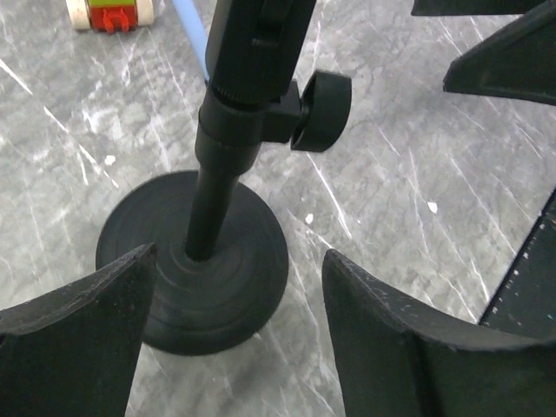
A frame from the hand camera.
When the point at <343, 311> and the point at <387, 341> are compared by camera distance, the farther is the point at <343, 311>.
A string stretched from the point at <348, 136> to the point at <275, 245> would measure 125 mm.
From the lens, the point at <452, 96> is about 372 mm away.
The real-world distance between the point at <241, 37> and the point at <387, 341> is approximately 71 mm.
